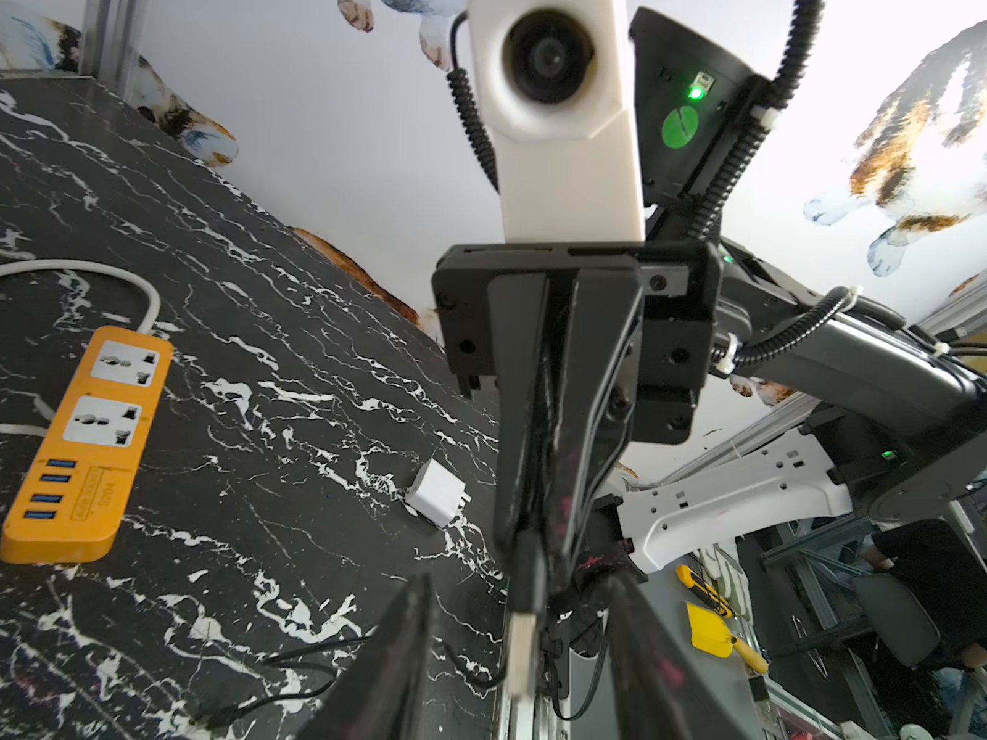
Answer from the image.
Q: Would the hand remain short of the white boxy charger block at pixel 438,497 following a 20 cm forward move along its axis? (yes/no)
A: Yes
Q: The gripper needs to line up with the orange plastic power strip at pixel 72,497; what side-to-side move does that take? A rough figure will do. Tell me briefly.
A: Just about 28 cm left.
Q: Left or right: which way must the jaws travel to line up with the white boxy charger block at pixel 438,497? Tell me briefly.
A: It's left for the white boxy charger block at pixel 438,497.
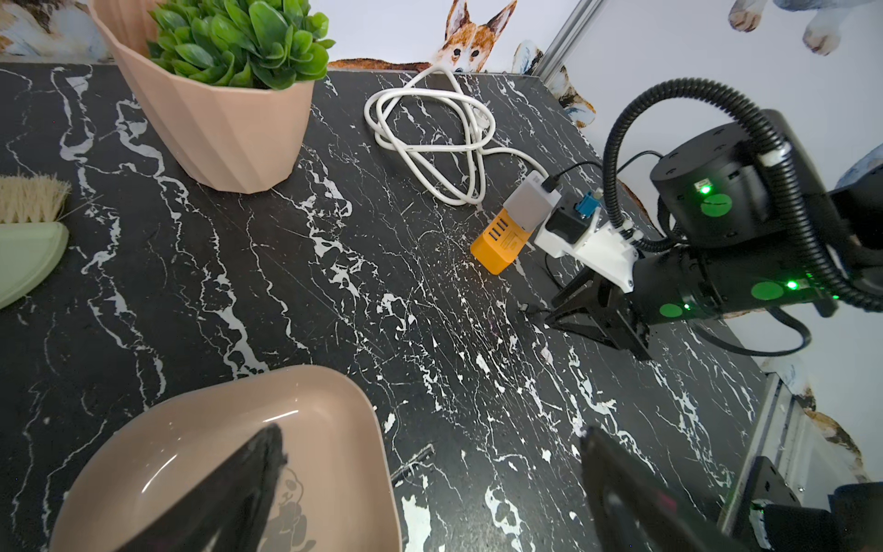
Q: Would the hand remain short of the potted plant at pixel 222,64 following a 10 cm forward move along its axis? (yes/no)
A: Yes
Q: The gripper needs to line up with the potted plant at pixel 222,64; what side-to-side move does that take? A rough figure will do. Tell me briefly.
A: Just about 14 cm left.
